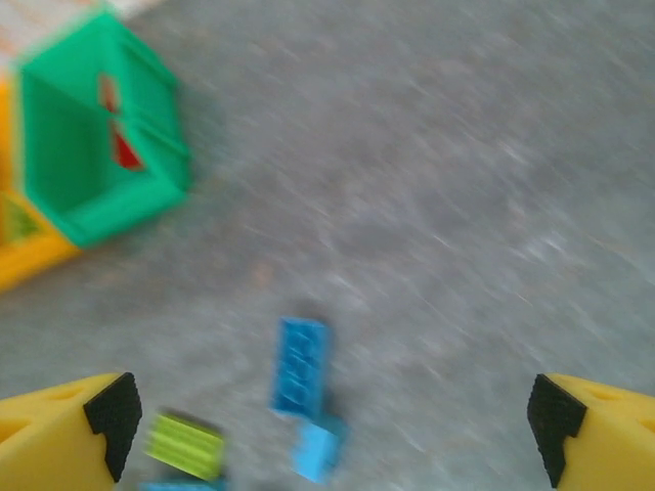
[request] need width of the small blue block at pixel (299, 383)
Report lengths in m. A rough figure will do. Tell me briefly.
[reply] The small blue block at pixel (299, 383) measures 0.03 metres across.
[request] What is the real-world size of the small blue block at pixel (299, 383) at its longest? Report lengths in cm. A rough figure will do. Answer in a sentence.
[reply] The true length of the small blue block at pixel (299, 383), not its pixel size, is 6 centimetres.
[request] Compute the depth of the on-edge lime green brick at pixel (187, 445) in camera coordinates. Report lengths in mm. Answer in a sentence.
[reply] The camera is separated from the on-edge lime green brick at pixel (187, 445) by 304 millimetres.
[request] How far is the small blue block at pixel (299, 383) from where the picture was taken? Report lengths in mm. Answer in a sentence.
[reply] The distance from the camera to the small blue block at pixel (299, 383) is 274 millimetres.
